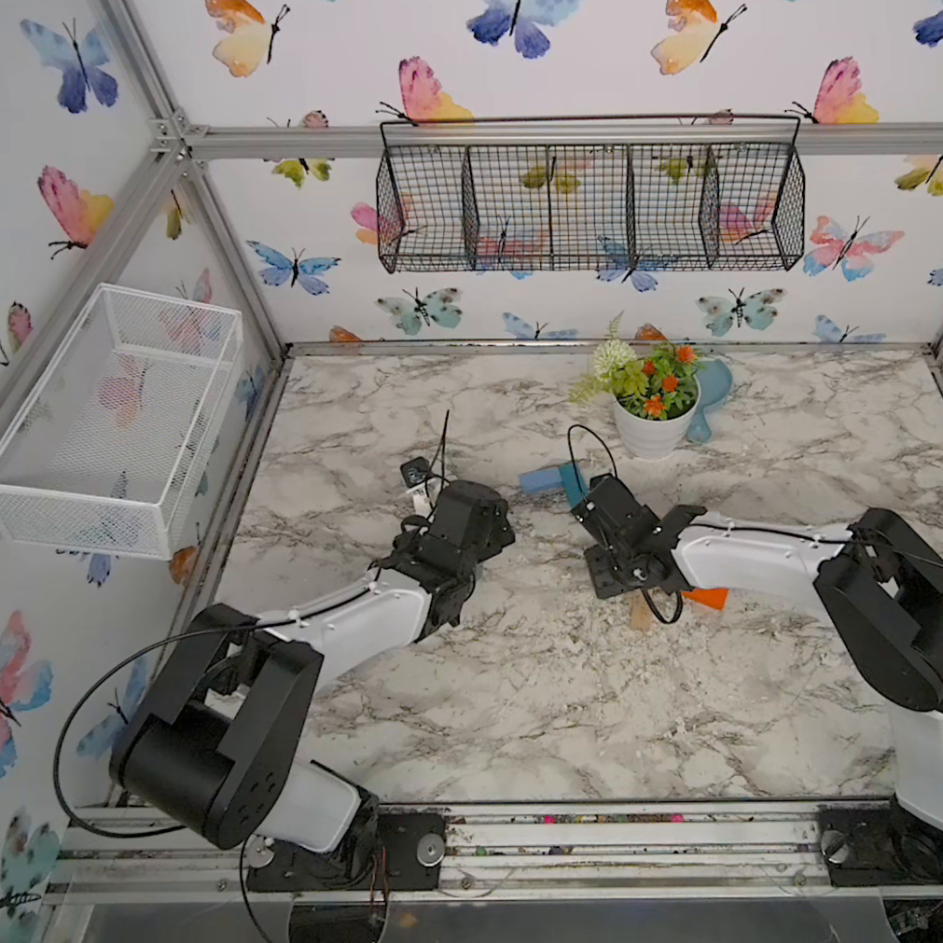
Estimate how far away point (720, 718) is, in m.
0.847
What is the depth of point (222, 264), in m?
1.088
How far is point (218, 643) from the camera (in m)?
0.467
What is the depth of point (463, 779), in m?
0.809
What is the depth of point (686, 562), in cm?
67.0
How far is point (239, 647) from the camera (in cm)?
49.2
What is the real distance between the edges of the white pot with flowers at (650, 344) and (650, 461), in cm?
19.5
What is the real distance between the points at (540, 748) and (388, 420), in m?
0.563
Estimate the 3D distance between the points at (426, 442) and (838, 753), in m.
0.709
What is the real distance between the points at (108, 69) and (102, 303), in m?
0.310
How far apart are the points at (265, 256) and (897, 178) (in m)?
0.977
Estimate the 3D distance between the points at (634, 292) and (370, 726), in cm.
76.2
